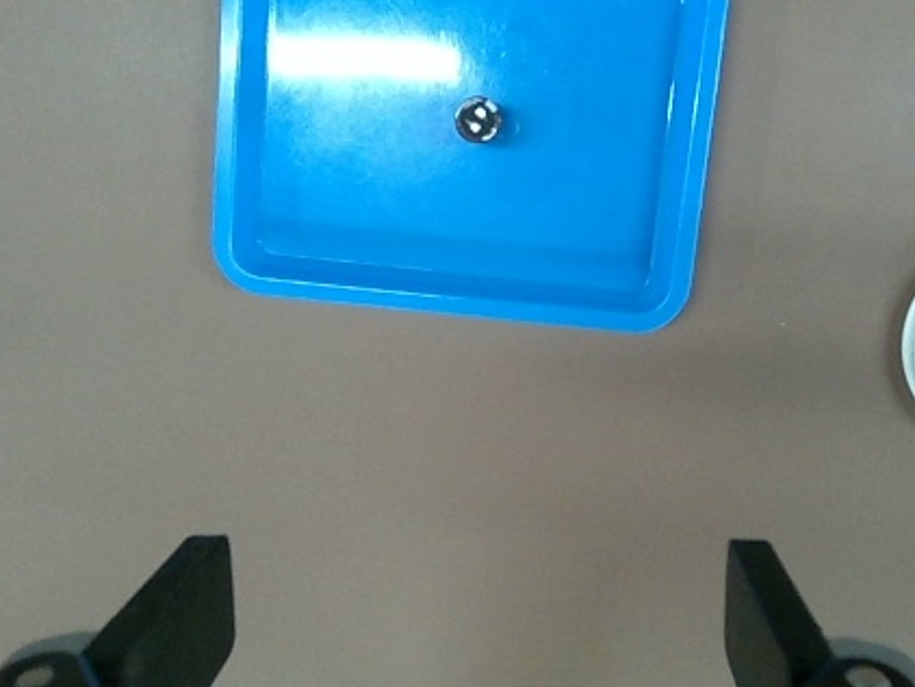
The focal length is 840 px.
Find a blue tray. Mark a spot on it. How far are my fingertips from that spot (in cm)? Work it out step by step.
Where the fingertips would meet: at (478, 587), depth ≈ 16.4 cm
Blue tray: at (465, 107), depth ≈ 54.3 cm
Forward = object depth - fingertip depth = 54.3 - 16.4 = 37.9 cm
Right of the fingertips ≈ -3.2 cm
Down from the fingertips ≈ -16.7 cm
Total distance = sqrt(forward^2 + right^2 + down^2) = sqrt(37.9^2 + (-3.2)^2 + (-16.7)^2) = 41.5 cm
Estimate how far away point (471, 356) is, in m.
0.622
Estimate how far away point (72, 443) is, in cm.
63.1
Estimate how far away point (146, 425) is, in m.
0.630
